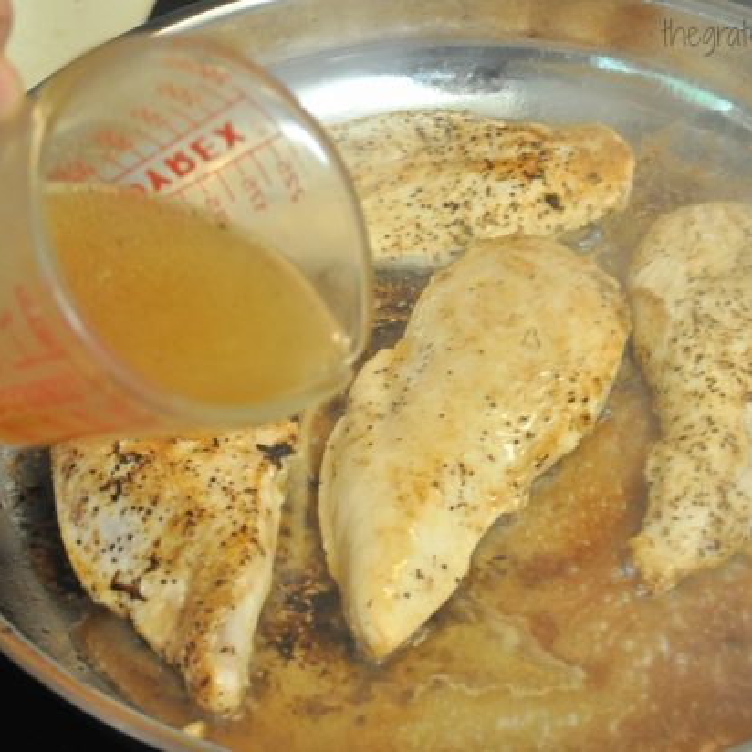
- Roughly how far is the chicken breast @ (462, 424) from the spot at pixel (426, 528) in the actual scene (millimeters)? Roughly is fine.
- roughly 45 mm
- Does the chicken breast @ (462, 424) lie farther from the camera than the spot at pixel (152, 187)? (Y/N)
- Y
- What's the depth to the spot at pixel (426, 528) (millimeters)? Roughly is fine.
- roughly 600 mm
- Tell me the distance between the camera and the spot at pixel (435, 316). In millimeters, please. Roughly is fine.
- roughly 661 mm
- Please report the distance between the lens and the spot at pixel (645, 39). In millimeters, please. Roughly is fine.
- roughly 786 mm
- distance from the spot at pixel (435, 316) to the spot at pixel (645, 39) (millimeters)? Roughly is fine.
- roughly 205 mm
